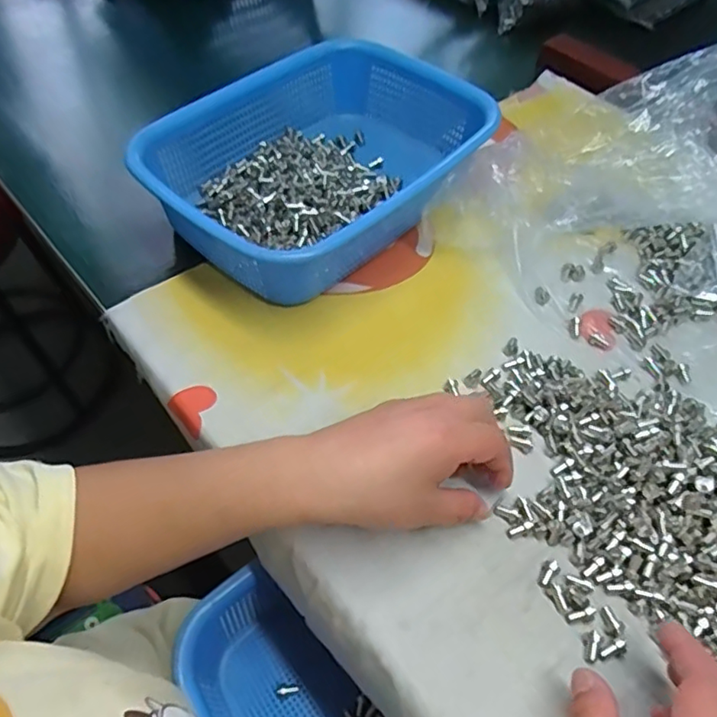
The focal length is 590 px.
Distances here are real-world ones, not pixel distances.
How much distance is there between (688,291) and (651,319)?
47mm

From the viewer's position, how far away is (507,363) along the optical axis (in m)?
0.43

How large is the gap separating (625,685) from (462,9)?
80.1 centimetres

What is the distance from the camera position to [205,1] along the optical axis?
2.728ft

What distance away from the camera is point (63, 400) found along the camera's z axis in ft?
4.46

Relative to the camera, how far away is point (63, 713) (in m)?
0.23

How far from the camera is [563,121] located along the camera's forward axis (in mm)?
528

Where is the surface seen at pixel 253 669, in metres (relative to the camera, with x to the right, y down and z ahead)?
(-0.078, 0.230, 0.427)

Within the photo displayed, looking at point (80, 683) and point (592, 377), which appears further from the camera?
point (592, 377)

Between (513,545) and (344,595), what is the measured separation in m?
0.11

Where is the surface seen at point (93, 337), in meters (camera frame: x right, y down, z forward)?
(-0.601, -0.046, 1.322)

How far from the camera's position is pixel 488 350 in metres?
0.44

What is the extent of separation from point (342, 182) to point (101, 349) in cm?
98.8

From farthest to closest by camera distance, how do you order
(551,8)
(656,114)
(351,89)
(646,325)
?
(551,8) → (351,89) → (656,114) → (646,325)

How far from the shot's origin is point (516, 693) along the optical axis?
0.30m

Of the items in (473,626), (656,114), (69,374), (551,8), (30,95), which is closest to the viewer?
(473,626)

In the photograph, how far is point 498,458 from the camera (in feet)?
1.12

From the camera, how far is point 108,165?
1317 mm

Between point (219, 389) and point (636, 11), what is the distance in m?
0.72

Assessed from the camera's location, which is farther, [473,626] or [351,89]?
[351,89]

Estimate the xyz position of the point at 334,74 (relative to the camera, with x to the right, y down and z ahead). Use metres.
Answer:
(-0.023, -0.275, 0.575)

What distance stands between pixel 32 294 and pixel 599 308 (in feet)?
4.39

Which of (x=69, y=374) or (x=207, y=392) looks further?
(x=69, y=374)
